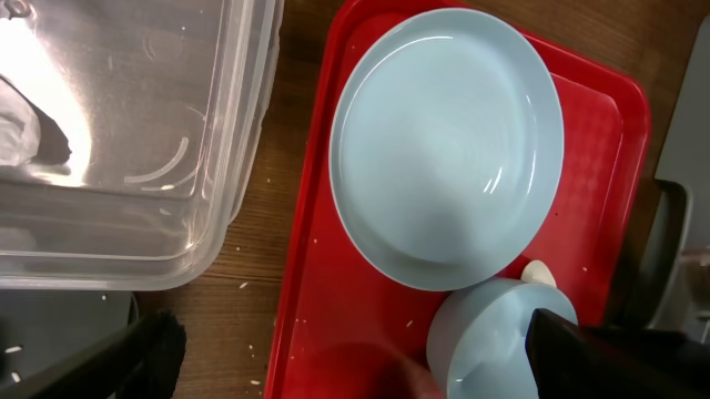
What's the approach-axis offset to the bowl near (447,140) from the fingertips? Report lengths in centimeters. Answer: The bowl near (447,140): 17.5 cm.
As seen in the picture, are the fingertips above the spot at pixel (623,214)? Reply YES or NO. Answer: NO.
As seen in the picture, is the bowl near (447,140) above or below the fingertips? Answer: In the picture, the bowl near (447,140) is above the fingertips.
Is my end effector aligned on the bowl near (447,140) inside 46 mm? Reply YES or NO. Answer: NO.
